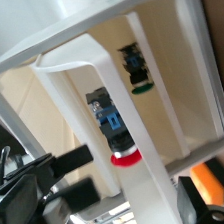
How far sideways, vertically and forward or back is the green-capped button located at (138, 74) from the tool tip? Give it in inches. Digits only. Positive means right and up and forward. Answer: (+1.4, +3.2, +8.8)
